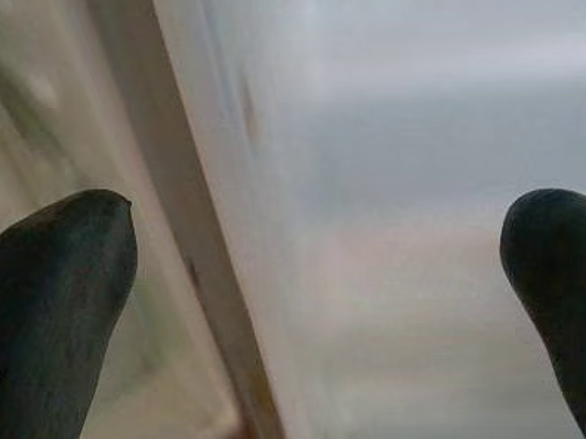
[request] Need depth of the point at (x=98, y=343) from the camera. Answer in millimeters.
[reply] 88 mm
[request] am i right that the point at (x=71, y=277) is further from camera than the point at (x=191, y=417)
[reply] nope
[request] At what distance from the camera does the point at (x=105, y=263) appear? Answer in millimeters.
[reply] 84 mm
[request] Calculate the distance from the point at (x=579, y=417) to the point at (x=191, y=417). Answer in millimeters.
[reply] 487 mm
[request] Which sits closer to the camera, the point at (x=579, y=417) or the point at (x=172, y=414), in this frame?
[reply] the point at (x=579, y=417)
[request] The point at (x=71, y=277) is how far from the point at (x=105, y=263)? Answer in millimeters.
[reply] 11 mm
